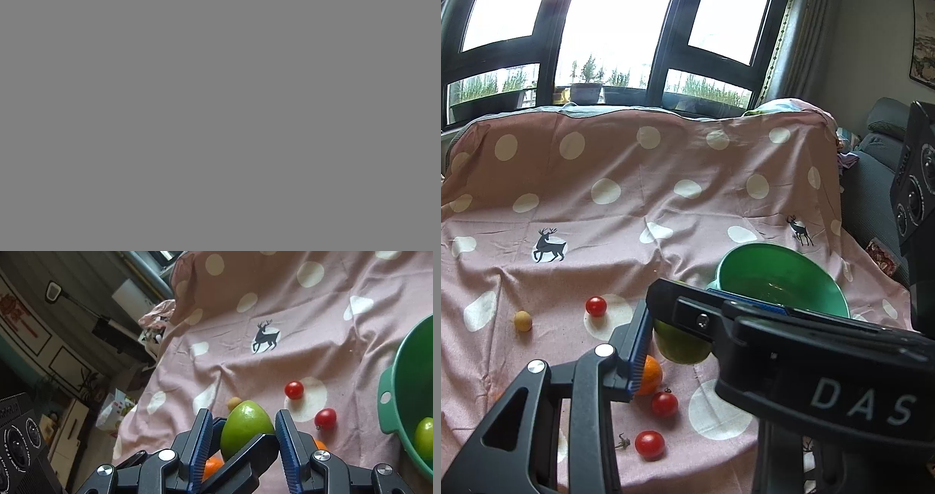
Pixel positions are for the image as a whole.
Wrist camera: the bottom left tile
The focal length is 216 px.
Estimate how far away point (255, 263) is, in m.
0.57
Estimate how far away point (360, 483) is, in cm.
6.3
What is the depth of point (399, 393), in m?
0.18
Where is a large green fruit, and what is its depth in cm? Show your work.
Pixel: (245, 421)
Opposite edges: (220, 438), (266, 413)
Span in the image = sqrt((266 - 220)**2 + (438 - 413)**2) = 52 px
Physical span ~ 3.1 cm
Distance from the camera = focal length * physical span / span in the image = 216 * 3.1 / 52 = 12.9 cm
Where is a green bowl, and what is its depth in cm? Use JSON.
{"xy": [389, 393], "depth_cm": 16.5}
